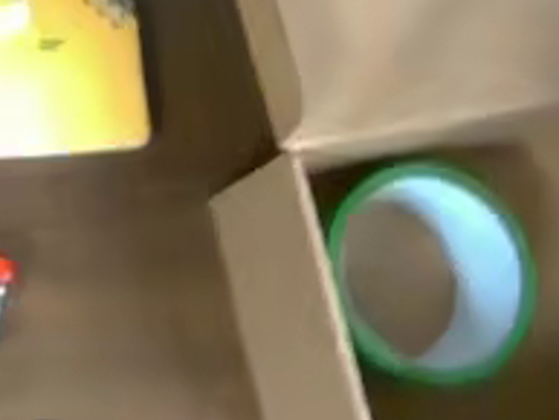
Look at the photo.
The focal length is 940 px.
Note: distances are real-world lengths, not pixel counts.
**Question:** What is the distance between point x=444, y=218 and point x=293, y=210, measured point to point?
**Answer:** Close to 11.8 cm.

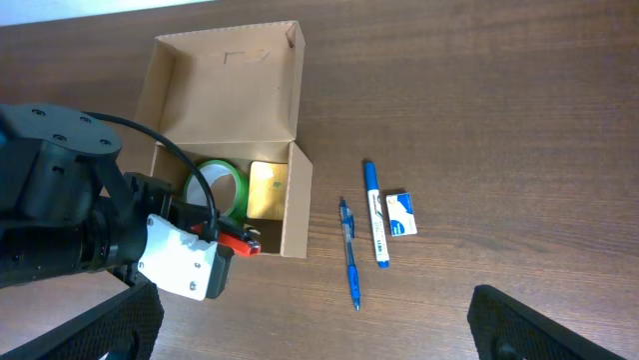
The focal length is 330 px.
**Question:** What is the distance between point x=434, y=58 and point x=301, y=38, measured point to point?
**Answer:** Close to 20.6 cm.

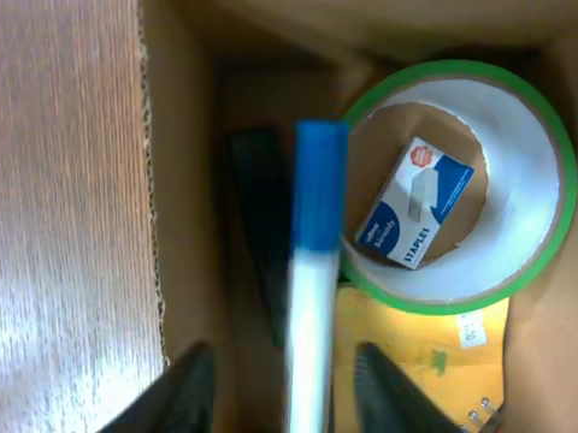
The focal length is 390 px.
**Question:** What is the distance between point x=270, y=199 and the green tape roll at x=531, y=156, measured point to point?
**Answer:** Close to 9.9 cm.

